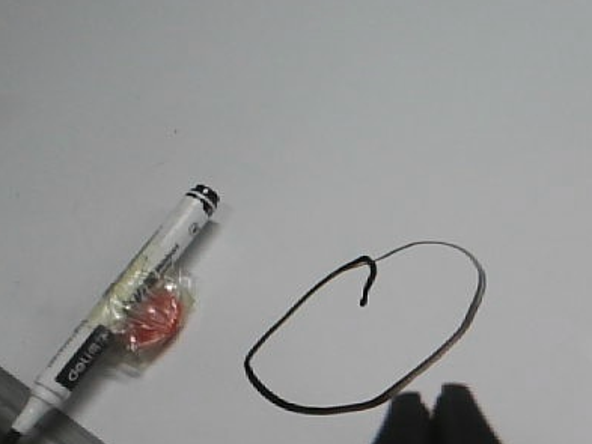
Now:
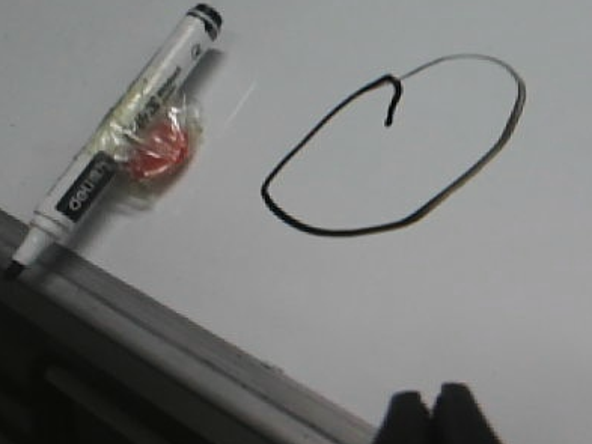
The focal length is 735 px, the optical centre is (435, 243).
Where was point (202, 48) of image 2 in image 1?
[199, 225]
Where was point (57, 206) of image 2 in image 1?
[57, 378]
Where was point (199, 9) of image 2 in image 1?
[198, 190]
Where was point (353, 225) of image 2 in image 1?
[327, 402]
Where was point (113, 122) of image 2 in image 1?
[113, 297]
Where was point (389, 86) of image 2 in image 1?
[365, 267]
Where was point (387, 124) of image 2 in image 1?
[362, 303]
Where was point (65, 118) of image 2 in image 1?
[68, 280]
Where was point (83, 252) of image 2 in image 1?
[76, 416]
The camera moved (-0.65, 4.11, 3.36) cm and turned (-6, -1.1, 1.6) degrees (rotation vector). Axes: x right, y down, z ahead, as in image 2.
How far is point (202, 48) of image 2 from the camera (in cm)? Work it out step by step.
In image 1: (199, 225)
Lens distortion: small
Without the rotation = (199, 225) rotated by (6, 1.1, -1.6) degrees = (211, 154)
Parallax in y = 154 − 48 = 106 px
Pixels from centre = 154 − 243 = -89 px
Depth = (focal length × move down − pixels from centre × move ahead) ÷ parallax = (735 × 4.11 − (-89) × 3.36) ÷ 106 = (3020.85 − (-299.04)) ÷ 106 = 3319.89 ÷ 106 = 31.3 cm
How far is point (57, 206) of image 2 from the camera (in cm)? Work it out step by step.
In image 1: (57, 378)
Lens distortion: small
Without the rotation = (57, 378) rotated by (6, 1.1, -1.6) degrees = (83, 309)
Parallax in y = 309 − 206 = 103 px
Pixels from centre = 309 − 243 = 66 px
Depth = (focal length × move down − pixels from centre × move ahead) ÷ parallax = (735 × 4.11 − 66 × 3.36) ÷ 103 = (3020.85 − 221.76) ÷ 103 = 2799.09 ÷ 103 = 27.2 cm
